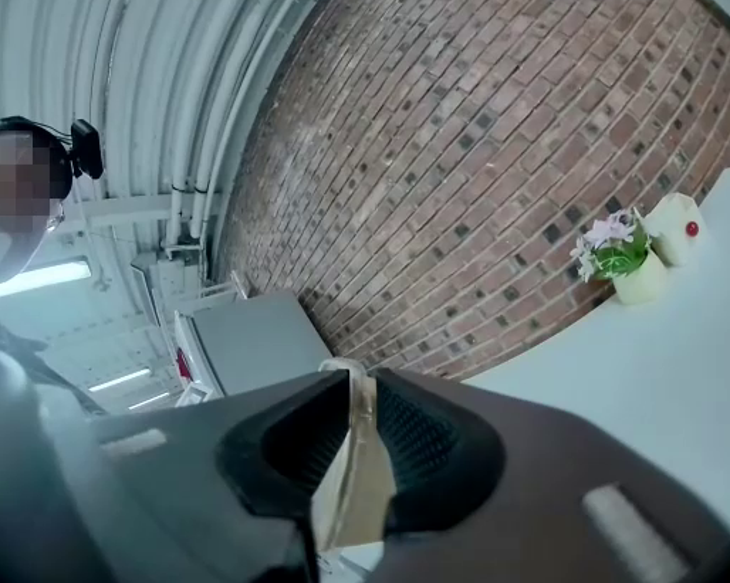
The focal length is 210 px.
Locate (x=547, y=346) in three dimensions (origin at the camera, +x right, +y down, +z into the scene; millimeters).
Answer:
(471, 155, 459)

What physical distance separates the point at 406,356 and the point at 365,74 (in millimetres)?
1084

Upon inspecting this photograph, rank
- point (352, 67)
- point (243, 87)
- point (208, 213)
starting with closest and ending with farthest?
point (352, 67) → point (243, 87) → point (208, 213)

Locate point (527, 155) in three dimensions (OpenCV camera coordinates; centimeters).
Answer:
(41.7, -33.4, 40.3)

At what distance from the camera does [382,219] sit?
27.87 inches

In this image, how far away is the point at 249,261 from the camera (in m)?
1.424

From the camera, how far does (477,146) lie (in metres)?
0.467

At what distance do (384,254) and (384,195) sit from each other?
0.207 meters

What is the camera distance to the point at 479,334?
2.035ft

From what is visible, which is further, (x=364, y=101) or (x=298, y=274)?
(x=298, y=274)

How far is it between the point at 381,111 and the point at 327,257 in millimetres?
616

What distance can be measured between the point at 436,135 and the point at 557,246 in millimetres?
454

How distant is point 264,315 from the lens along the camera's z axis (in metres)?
0.880

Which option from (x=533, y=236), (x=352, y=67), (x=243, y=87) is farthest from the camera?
(x=243, y=87)

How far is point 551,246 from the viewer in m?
0.438

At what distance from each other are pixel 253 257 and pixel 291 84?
1086 millimetres

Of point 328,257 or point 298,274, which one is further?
point 298,274

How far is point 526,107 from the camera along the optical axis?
13.97 inches

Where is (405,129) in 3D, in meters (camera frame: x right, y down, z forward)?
(0.131, -0.509, 0.562)

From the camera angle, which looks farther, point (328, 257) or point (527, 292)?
point (328, 257)

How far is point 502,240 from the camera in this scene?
511 mm

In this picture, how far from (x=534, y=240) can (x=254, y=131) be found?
154.7cm

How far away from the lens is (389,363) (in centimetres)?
87.0
